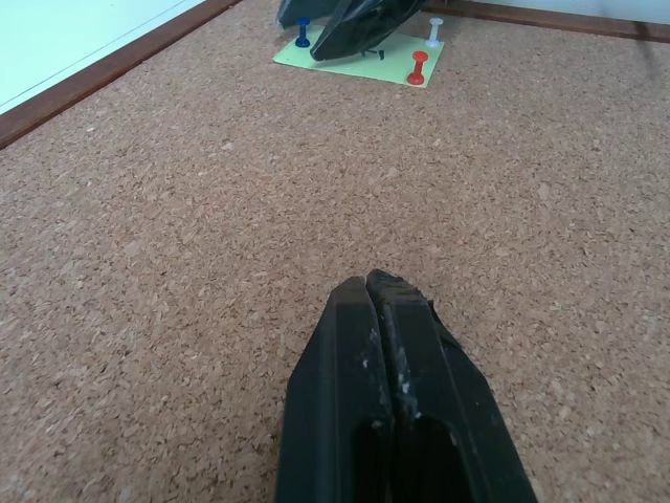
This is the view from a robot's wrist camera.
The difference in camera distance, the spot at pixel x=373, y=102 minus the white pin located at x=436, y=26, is -1 inch.
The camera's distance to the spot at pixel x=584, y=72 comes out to 7 inches.
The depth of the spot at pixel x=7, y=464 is 3 inches.
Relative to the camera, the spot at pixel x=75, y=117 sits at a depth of 7 inches.
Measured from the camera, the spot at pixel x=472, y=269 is 4 inches away.
